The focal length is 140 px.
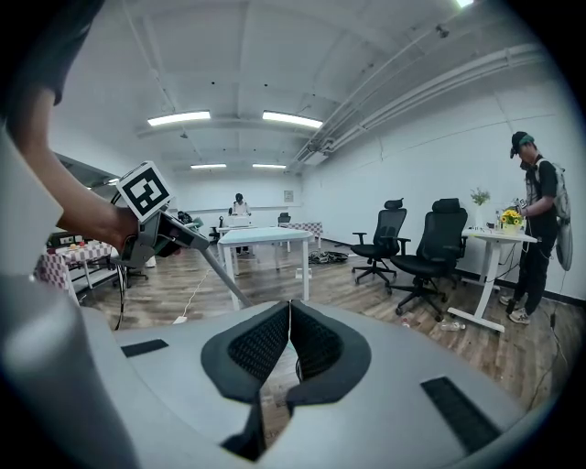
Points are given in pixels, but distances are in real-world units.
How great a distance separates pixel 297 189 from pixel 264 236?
5474 millimetres

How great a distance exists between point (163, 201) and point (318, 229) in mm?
3660

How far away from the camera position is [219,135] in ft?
10.849

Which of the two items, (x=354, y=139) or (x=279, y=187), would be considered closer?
(x=354, y=139)

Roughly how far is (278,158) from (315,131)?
206.1 centimetres

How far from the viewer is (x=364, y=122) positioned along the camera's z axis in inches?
83.51

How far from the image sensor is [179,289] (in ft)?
5.126

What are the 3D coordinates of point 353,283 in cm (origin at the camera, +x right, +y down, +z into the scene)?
(84.8, 68.6, 168.5)

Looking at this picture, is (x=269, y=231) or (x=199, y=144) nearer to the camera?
(x=269, y=231)

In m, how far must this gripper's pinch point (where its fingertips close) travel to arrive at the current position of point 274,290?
1.707

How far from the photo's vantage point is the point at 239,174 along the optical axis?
17.472ft

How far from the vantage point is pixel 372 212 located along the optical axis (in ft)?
9.790

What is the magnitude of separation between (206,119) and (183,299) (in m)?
3.820

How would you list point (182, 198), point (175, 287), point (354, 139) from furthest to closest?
point (182, 198) → point (354, 139) → point (175, 287)

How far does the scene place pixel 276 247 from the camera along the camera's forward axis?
7.946 feet

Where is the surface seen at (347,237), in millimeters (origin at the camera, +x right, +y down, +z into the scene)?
(1677, 163, 3873)

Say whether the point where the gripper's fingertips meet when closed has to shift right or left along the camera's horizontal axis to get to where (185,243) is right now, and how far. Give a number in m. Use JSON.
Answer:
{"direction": "left", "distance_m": 0.182}

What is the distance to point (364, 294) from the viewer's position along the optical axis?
4.569 feet

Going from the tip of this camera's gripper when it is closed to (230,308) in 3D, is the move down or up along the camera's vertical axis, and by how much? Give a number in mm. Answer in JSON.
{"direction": "down", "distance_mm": 748}

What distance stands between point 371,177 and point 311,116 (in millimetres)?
2194

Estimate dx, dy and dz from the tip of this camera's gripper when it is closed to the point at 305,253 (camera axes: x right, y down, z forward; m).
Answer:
(0.154, 0.153, 1.224)

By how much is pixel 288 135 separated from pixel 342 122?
5.405 feet

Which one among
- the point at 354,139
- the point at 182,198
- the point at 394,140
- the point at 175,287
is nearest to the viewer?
the point at 175,287

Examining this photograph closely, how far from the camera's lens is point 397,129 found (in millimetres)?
1992

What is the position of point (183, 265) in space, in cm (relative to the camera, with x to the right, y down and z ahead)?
(-241.4, 74.9, 263.0)

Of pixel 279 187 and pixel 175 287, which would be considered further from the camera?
pixel 279 187

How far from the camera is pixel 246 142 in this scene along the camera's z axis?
3.893 metres
